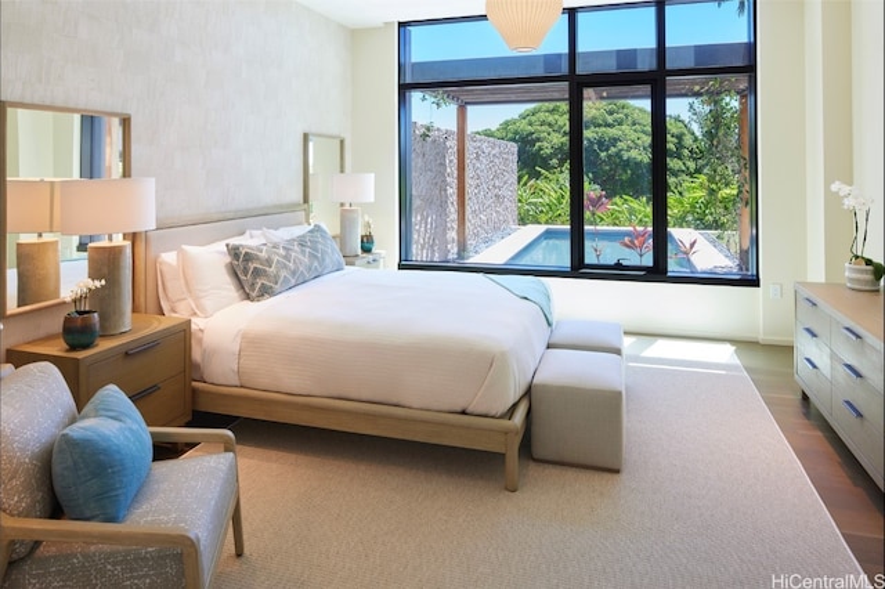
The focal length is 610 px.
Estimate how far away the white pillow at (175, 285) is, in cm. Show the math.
Endpoints: (162, 252), (181, 316)
True size ≈ 37.1 cm
Apparent size = √((181 − 162)² + (316 − 252)²) = 67 px
Depth = focal length × true size ÷ apparent size = 610 × 37.1 ÷ 67 = 337.8 cm
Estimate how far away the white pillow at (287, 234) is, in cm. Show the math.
Endpoints: (262, 231), (312, 226)
True size ≈ 35.8 cm
Apparent size = √((312 − 262)² + (231 − 226)²) = 50 px
Depth = focal length × true size ÷ apparent size = 610 × 35.8 ÷ 50 = 436.8 cm
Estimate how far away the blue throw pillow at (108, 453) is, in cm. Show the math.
Endpoints: (108, 384), (108, 522)
True size ≈ 35.9 cm
Apparent size = 522 − 384 = 138 px
Depth = focal length × true size ÷ apparent size = 610 × 35.9 ÷ 138 = 158.7 cm
